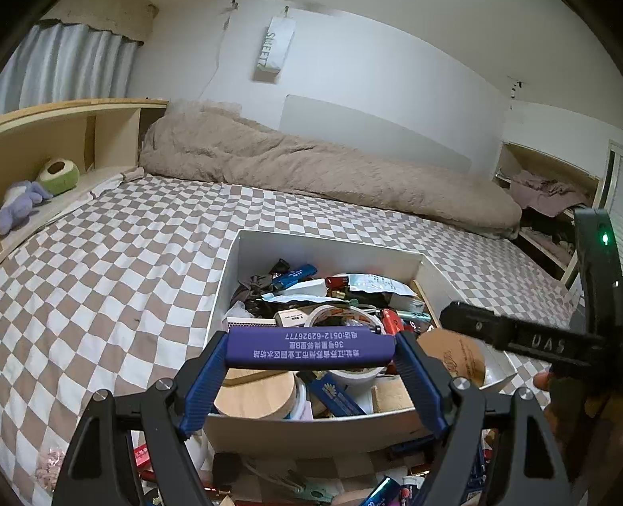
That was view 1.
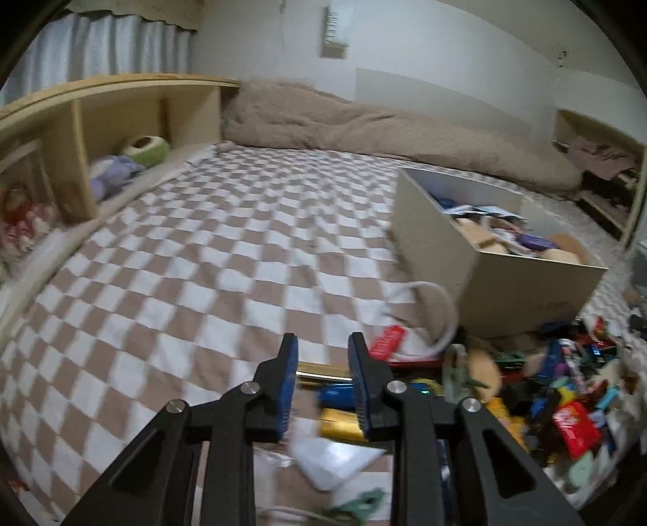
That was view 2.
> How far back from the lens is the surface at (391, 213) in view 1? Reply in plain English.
0.957 meters or so.
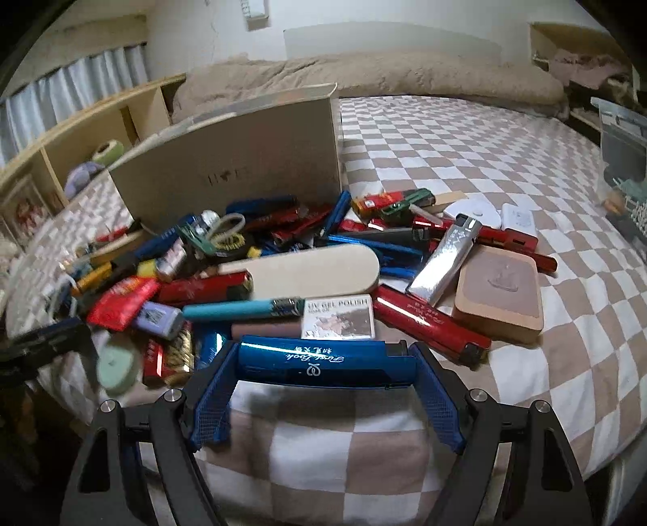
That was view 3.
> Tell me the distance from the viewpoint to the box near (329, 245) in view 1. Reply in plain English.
About 0.363 meters from the camera.
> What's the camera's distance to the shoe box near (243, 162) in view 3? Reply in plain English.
I'd say 0.224 meters.
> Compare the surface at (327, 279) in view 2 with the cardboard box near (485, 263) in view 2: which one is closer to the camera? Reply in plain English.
I'd say the cardboard box near (485, 263) in view 2.
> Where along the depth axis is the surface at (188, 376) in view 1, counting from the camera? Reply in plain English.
It's about 0.074 meters away.
